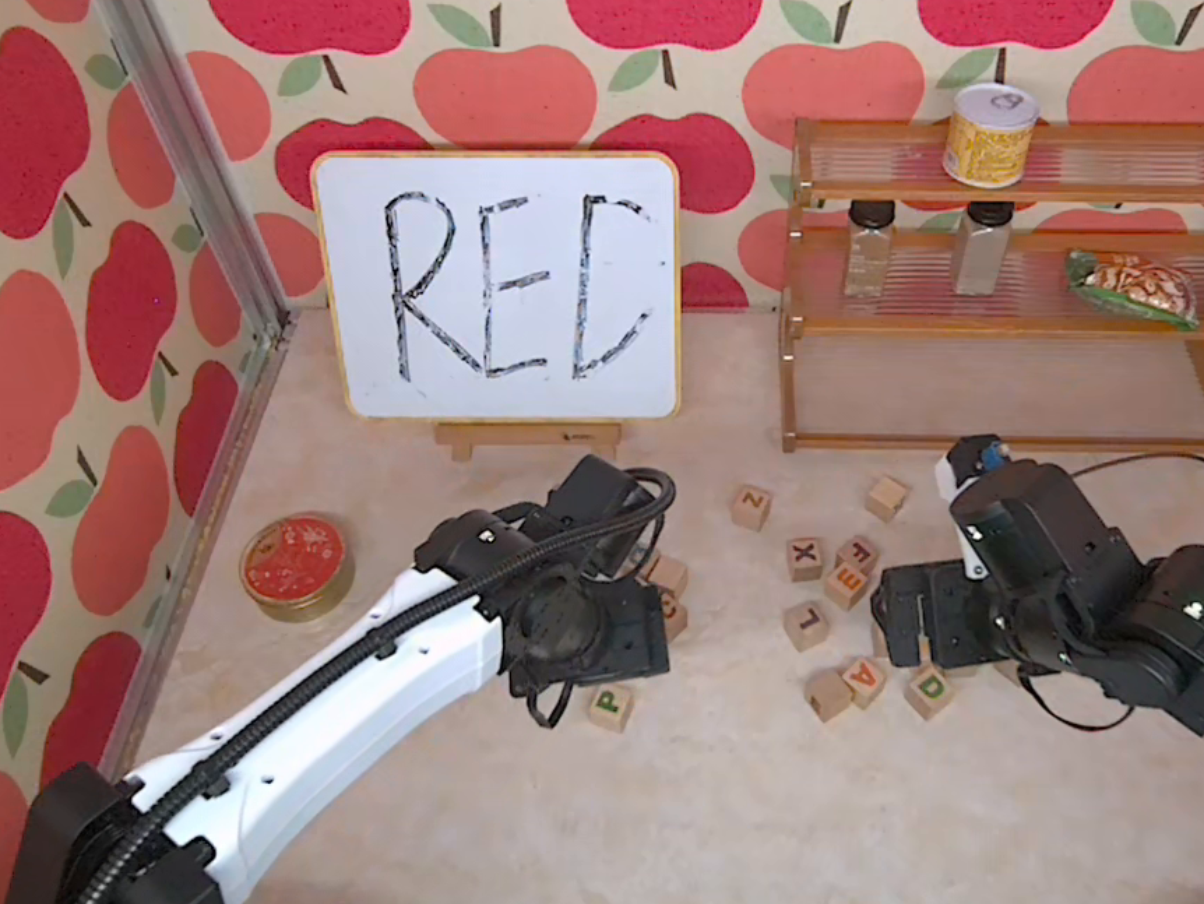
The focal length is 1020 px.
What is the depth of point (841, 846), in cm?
84.5
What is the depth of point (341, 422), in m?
1.080
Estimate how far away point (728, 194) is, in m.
1.150
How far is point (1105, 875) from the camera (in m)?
0.829
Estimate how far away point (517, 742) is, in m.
0.907
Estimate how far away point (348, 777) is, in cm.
49.1
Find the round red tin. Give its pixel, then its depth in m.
(298, 562), 0.968 m
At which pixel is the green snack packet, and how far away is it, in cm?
(1146, 288), 96.4 cm
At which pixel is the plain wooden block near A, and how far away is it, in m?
(827, 695), 0.909 m
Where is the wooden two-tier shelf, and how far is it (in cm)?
(1132, 229), 116.3 cm
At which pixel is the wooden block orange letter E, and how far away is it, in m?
(848, 583), 0.964 m
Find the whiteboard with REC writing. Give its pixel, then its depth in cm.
(474, 285), 100.5 cm
